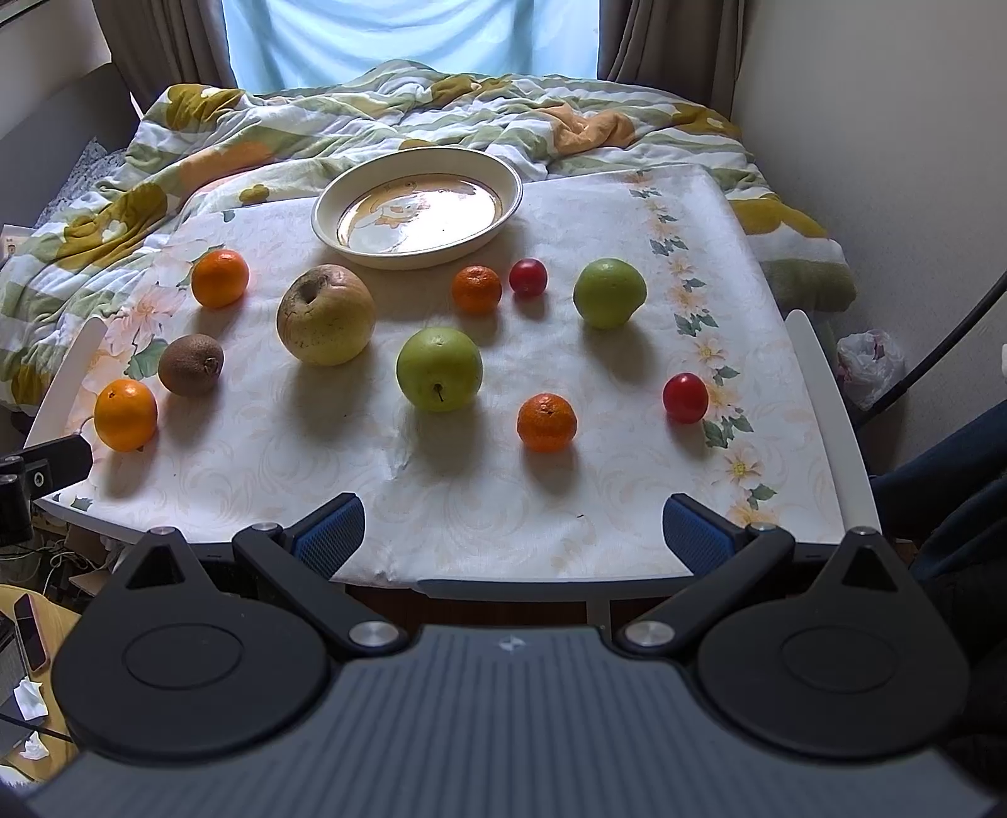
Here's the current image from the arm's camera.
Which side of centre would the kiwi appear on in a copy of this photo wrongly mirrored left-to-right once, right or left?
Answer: Right
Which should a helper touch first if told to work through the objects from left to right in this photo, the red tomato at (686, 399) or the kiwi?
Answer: The kiwi
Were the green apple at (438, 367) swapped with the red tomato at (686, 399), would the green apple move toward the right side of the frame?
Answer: Yes
